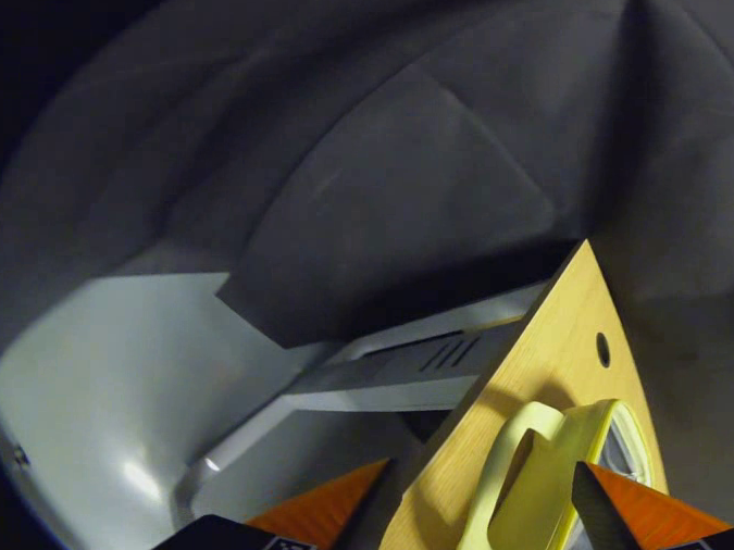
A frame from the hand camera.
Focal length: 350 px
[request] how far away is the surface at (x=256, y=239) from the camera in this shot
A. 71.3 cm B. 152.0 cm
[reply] A
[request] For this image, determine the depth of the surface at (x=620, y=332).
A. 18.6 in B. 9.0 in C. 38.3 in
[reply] A
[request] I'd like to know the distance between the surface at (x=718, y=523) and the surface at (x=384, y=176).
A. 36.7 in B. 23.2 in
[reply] B
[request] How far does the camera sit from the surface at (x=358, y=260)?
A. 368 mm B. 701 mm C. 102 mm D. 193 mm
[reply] B
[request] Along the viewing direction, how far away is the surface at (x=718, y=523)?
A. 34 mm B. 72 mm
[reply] A
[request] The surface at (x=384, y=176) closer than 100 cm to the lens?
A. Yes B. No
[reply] A
